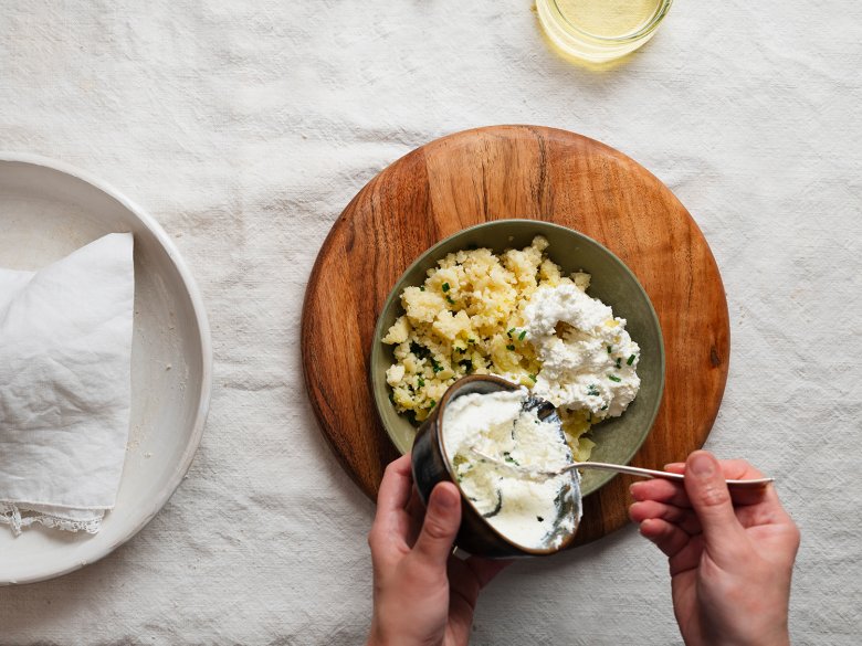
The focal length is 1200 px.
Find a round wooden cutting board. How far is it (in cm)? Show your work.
Position in the image: (514, 192)
Edge pixels: (312, 275), (723, 288)
Size in the image = sqrt((723 - 312)^2 + (288 - 275)^2) = 411 px
Physical size: about 27.7 cm
Distance from the camera = focal length * physical size / size in the image = 1200 * 27.7 / 411 = 80.9 cm
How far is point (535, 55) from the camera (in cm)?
85.8
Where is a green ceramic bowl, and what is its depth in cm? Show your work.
Position in the image: (602, 288)
Edge pixels: (395, 286), (662, 363)
Size in the image = sqrt((662 - 395)^2 + (363 - 286)^2) = 278 px
Physical size: about 17.9 cm
Distance from the camera = focal length * physical size / size in the image = 1200 * 17.9 / 278 = 77.3 cm
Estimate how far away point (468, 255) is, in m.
0.778
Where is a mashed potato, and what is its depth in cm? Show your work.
Position in the image: (475, 329)
Edge pixels: (387, 380), (588, 274)
Size in the image = sqrt((588 - 387)^2 + (380 - 274)^2) = 227 px
Physical size: about 14.6 cm
Distance from the camera = focal length * physical size / size in the image = 1200 * 14.6 / 227 = 77.2 cm
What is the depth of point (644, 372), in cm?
77.3
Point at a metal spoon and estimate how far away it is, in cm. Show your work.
Position in the image: (602, 466)
Edge pixels: (470, 448), (770, 482)
Size in the image = sqrt((770 - 470)^2 + (482 - 448)^2) = 302 px
Physical size: about 17.4 cm
Distance from the camera = focal length * physical size / size in the image = 1200 * 17.4 / 302 = 69.1 cm
